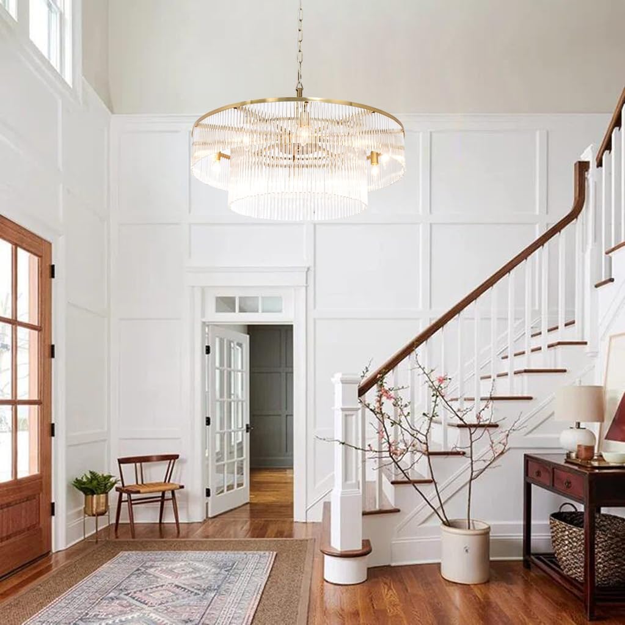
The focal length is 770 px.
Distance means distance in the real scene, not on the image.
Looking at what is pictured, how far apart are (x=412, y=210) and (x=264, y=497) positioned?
3.70m

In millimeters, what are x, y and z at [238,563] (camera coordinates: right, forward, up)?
(-536, 5566, -1820)

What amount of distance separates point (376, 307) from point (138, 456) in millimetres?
2671

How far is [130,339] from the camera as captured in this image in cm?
744

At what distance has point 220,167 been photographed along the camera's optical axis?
4938 millimetres

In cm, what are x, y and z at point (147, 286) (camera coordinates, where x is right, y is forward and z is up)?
(-160, 746, 26)

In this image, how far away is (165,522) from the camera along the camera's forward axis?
286 inches

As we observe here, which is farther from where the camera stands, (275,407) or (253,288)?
(275,407)

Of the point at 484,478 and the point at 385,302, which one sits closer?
the point at 484,478

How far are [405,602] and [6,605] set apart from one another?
2.39 meters

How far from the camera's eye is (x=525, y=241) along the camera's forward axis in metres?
7.40

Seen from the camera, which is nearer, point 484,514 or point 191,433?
point 484,514

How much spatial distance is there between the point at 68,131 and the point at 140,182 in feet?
3.96

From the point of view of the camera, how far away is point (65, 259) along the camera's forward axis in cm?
631

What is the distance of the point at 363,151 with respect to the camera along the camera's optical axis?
189 inches

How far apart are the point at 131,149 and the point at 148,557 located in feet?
12.8

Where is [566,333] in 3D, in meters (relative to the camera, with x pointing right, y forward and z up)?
(1.93, 5.84, -0.16)

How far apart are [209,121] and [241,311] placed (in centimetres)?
307

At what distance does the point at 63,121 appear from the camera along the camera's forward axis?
630 cm

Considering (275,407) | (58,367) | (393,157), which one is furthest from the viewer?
(275,407)

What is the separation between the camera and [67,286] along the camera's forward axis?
634cm

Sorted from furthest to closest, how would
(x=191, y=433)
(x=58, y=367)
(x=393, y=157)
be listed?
(x=191, y=433), (x=58, y=367), (x=393, y=157)

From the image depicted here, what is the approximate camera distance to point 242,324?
754 cm
